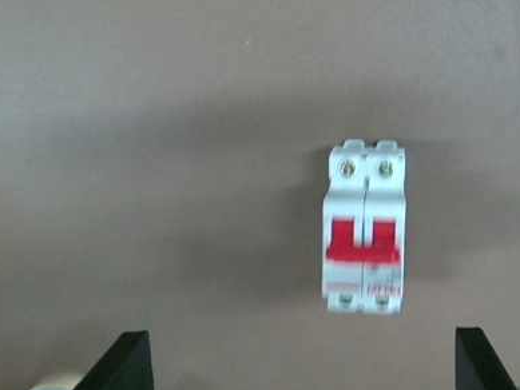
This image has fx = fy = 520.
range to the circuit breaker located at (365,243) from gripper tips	6.6cm
